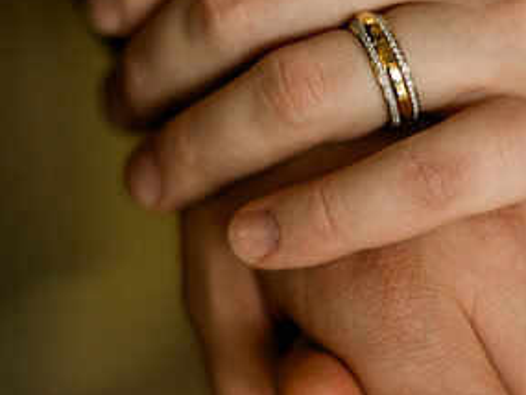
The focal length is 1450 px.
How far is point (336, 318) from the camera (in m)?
0.270
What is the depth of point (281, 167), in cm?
27.8
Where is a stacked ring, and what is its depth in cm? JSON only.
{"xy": [388, 67], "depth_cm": 26.3}
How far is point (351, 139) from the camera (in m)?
0.274
